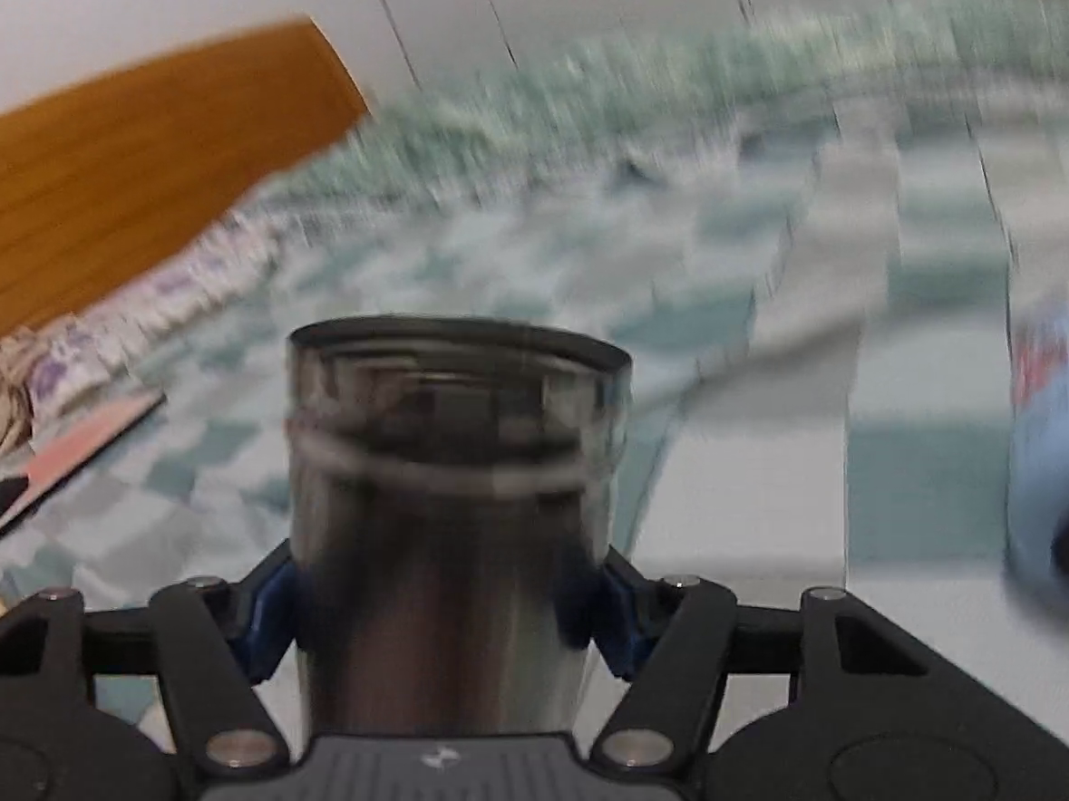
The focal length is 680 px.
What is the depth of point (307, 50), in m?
1.908
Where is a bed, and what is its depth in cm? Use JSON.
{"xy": [759, 246], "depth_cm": 51.7}
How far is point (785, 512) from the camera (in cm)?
27.1
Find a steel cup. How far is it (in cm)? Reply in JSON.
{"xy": [451, 526], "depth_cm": 9.2}
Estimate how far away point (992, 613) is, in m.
0.173
